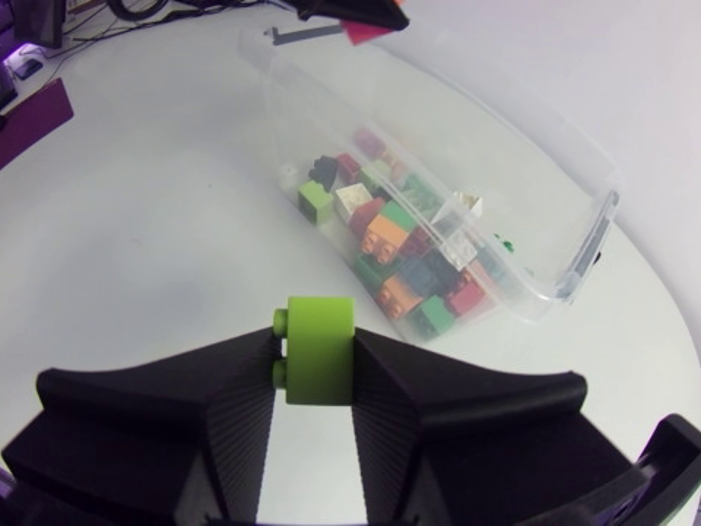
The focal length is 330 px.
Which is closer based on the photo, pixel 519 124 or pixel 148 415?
pixel 148 415

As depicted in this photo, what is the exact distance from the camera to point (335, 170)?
22.6 centimetres

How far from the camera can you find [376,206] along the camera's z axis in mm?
211

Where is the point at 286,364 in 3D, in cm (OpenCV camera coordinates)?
(-1.9, 3.1, 9.5)

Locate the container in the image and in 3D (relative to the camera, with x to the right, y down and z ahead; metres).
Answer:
(593, 219), at (0.178, -0.028, 0.193)

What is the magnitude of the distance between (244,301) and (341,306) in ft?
0.69

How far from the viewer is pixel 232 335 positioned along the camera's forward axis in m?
0.27

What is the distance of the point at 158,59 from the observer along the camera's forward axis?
0.48m

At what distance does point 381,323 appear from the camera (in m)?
0.29

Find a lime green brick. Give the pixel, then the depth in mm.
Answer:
[319, 351], 94 mm

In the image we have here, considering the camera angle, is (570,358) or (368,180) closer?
(368,180)

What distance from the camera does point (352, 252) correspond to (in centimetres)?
28.6

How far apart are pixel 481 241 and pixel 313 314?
0.08 m

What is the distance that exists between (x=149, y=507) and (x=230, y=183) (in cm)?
35.9

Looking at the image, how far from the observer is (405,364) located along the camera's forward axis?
65 millimetres

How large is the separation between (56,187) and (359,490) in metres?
0.49

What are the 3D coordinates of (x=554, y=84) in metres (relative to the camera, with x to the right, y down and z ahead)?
(0.335, -0.275, 0.400)

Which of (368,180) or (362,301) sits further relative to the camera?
(362,301)

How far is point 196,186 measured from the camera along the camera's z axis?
0.34 meters
